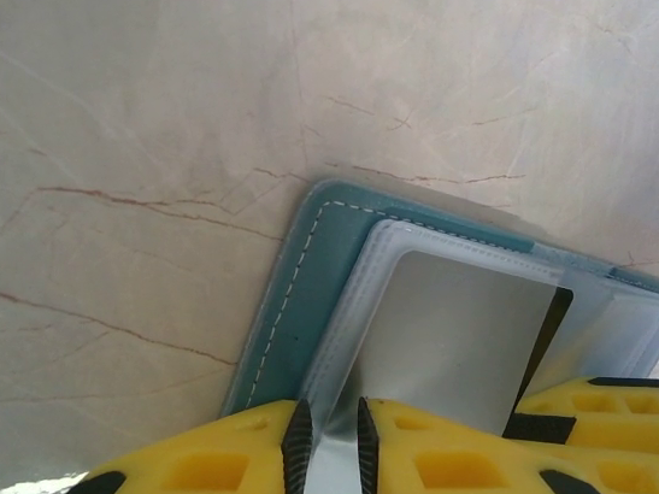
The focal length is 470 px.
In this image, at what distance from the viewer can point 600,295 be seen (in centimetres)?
12.9

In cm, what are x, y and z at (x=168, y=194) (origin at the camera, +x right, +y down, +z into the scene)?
(-2.3, -0.7, 6.7)

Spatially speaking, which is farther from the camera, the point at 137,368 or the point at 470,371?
the point at 470,371

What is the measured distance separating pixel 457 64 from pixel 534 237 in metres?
0.051

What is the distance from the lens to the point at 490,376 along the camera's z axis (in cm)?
11.6

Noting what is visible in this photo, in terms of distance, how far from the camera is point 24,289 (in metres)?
0.062

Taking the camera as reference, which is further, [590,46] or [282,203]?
[590,46]

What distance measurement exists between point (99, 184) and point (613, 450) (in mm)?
117

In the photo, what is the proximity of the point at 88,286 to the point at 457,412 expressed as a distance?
0.289 ft

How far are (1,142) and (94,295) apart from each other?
0.077 feet

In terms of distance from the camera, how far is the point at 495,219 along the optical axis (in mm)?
104

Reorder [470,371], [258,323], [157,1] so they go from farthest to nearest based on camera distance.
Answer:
1. [470,371]
2. [258,323]
3. [157,1]

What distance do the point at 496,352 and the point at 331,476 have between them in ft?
0.157

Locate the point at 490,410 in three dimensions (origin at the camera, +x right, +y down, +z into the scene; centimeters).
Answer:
(4.1, 4.2, 12.1)

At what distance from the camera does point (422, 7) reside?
0.074m

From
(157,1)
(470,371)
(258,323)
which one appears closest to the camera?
(157,1)

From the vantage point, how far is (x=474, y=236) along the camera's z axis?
0.097 meters

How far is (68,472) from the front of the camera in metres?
0.077

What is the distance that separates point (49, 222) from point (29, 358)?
0.068 feet

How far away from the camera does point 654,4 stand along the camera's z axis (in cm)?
10.1

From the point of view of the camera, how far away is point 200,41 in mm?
61

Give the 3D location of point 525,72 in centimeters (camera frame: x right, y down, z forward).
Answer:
(3.8, -3.4, 9.1)
